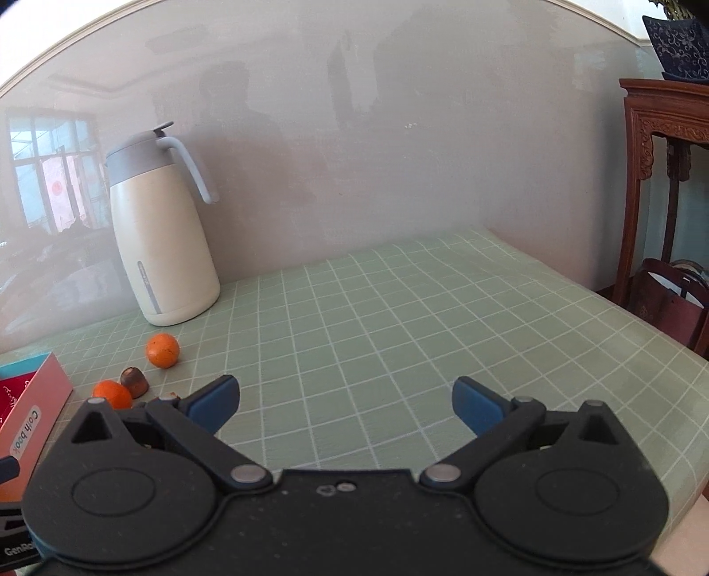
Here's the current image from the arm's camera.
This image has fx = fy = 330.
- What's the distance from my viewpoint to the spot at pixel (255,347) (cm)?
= 34.4
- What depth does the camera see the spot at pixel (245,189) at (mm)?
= 484
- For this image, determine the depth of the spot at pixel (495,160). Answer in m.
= 0.547
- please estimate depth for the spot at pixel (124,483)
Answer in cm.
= 4.5
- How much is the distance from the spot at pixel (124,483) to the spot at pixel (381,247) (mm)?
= 518
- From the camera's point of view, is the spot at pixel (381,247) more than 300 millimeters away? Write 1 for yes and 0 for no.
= 1
